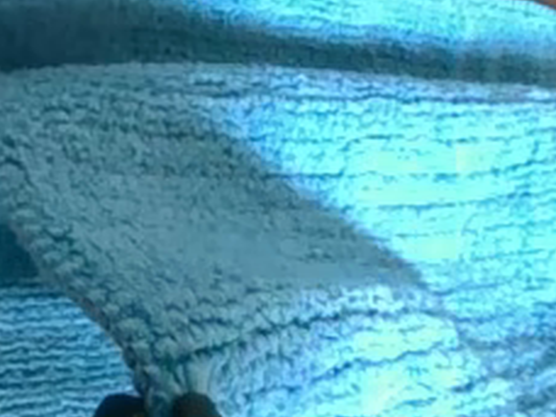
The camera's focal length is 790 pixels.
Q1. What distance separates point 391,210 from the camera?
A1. 18.8 centimetres

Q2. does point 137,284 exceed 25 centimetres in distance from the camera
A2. No

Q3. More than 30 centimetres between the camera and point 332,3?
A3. No

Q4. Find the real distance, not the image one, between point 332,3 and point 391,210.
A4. 5.2 centimetres

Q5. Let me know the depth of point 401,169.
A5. 18.8 centimetres

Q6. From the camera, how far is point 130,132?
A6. 14.0 centimetres

